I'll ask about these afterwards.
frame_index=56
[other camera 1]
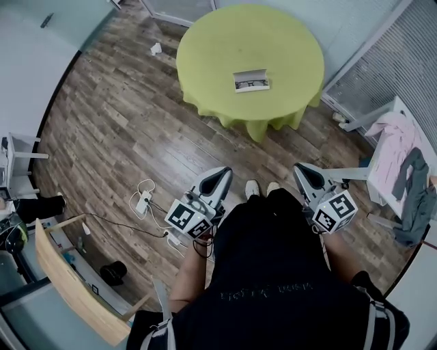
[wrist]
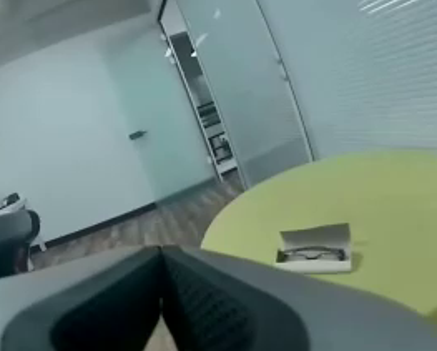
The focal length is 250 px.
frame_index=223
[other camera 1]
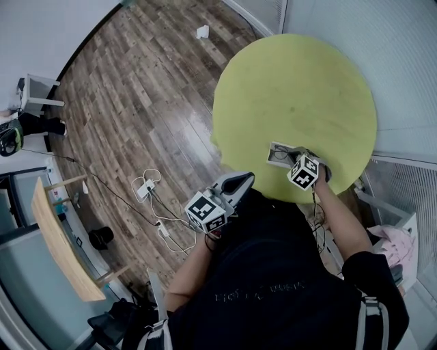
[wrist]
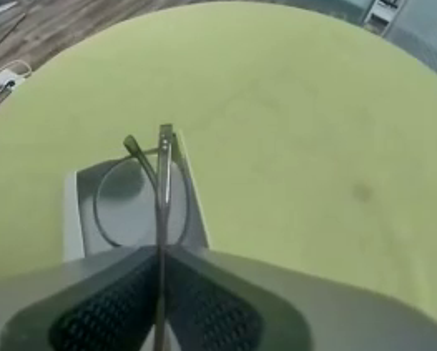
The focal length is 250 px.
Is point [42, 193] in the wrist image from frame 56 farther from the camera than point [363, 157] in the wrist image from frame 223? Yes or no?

Yes

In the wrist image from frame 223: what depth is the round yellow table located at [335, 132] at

26.7 centimeters

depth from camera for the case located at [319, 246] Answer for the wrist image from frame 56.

57.2 centimeters

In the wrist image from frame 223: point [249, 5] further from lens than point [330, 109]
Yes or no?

Yes

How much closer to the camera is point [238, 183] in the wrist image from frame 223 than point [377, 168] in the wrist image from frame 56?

60.3 centimeters

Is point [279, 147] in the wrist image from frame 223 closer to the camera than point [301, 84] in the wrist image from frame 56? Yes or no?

Yes

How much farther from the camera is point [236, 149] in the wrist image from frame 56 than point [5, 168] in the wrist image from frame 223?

215.3 centimeters

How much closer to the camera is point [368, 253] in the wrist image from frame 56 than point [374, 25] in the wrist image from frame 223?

158.5 centimeters

